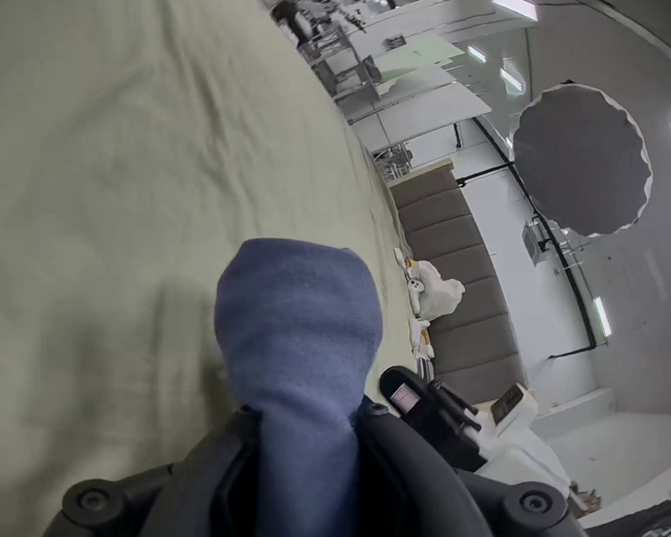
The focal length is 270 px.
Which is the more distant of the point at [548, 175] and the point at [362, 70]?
Of the point at [548, 175] and the point at [362, 70], the one farther from the camera is the point at [362, 70].
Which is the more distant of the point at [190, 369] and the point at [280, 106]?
Of the point at [190, 369] and the point at [280, 106], the one farther from the camera is the point at [280, 106].
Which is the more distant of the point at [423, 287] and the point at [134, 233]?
Of the point at [423, 287] and the point at [134, 233], the one farther from the camera is the point at [423, 287].
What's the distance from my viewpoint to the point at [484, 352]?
Along the camera's viewing axis, the point at [484, 352] is 920 mm out.
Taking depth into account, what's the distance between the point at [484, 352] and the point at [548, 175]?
Going straight from the point at [484, 352] to the point at [548, 175] covers 1042 mm.
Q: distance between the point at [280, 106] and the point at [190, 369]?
The distance of the point at [280, 106] from the point at [190, 369] is about 400 mm.
